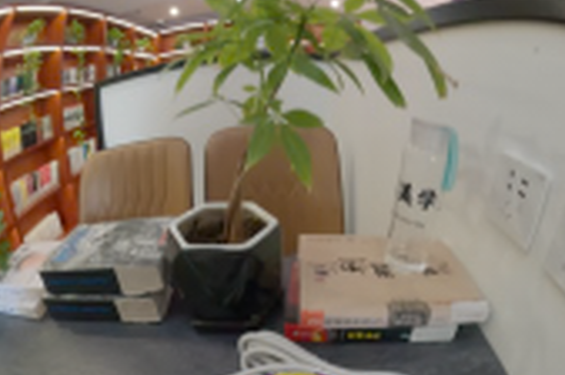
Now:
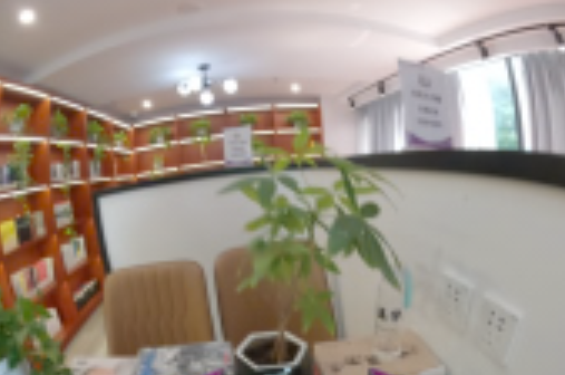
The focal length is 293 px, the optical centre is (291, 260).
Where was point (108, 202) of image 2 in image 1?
[111, 92]
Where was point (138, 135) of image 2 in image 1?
[164, 41]
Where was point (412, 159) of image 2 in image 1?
[460, 10]
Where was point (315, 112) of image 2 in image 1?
hidden
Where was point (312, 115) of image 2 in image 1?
hidden
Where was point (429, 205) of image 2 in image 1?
[483, 64]
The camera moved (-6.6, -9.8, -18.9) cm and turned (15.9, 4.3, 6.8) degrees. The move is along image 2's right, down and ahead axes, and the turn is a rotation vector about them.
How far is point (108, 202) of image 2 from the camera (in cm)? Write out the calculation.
In image 1: (111, 92)
Lens distortion: too large to triangulate
Estimated depth ≈ 134.0 cm
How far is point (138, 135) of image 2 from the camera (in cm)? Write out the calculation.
In image 1: (164, 41)
Lens distortion: too large to triangulate
Estimated depth ≈ 417.5 cm
